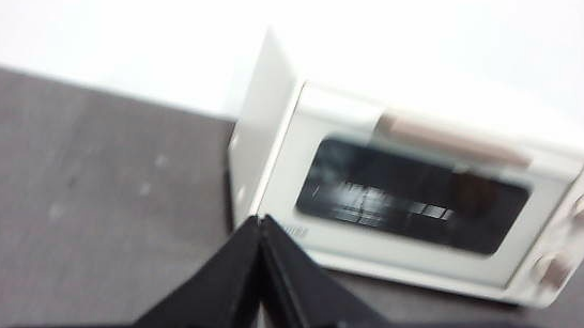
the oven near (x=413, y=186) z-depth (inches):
18.1
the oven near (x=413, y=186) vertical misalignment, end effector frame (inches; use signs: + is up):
-5.4
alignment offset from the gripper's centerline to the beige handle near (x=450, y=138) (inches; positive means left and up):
[-6.4, -3.1]
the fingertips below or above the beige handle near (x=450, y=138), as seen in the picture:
below
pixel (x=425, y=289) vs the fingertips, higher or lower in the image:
lower
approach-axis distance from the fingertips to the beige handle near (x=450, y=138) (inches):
11.2
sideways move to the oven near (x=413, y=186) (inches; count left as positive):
-5.7
